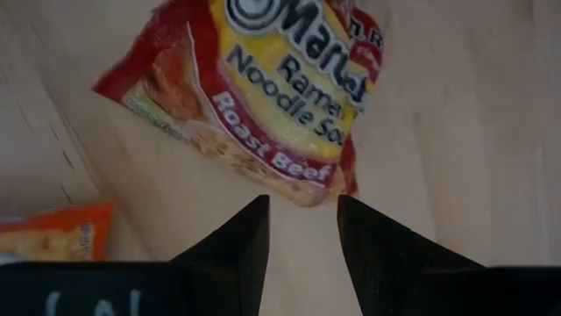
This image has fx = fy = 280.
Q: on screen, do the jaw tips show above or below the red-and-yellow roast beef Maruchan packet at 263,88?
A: below
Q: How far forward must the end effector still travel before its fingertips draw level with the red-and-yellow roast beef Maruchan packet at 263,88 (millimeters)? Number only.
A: 12
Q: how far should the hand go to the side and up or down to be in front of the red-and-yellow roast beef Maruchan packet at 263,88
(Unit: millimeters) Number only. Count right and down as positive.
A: [-17, -44]
